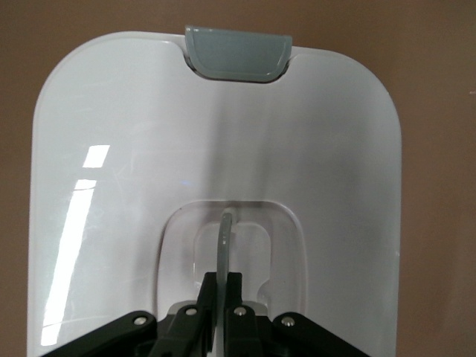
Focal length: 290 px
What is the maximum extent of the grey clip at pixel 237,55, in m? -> roughly 0.065 metres
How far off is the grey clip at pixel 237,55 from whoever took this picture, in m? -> roughly 0.179 metres
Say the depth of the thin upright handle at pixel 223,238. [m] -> roughly 0.176 metres
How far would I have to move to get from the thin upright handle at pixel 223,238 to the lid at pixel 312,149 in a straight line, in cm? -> roughly 8.6 centimetres
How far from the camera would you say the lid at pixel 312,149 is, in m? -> roughly 0.199 metres
